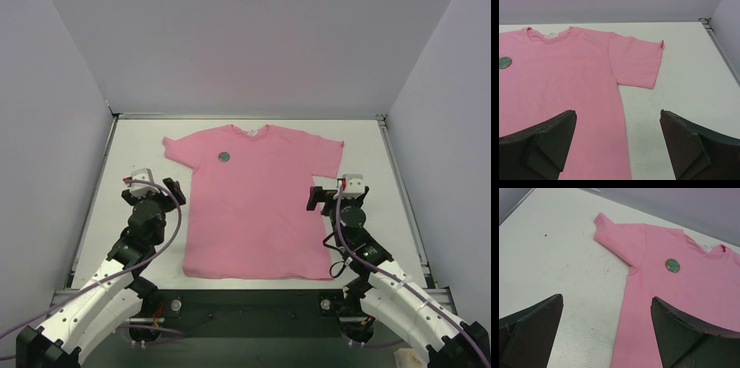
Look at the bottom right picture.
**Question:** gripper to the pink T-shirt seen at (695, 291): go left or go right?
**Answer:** right

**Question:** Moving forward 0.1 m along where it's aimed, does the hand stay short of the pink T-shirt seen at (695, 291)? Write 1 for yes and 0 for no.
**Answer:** 1

